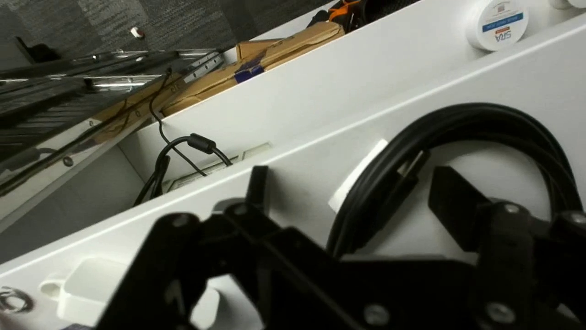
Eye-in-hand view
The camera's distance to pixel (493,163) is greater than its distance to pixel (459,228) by 0.034 m.
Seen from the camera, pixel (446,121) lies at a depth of 0.148 m.
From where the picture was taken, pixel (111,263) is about 0.179 m away.
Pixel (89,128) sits 0.374 m from the camera.
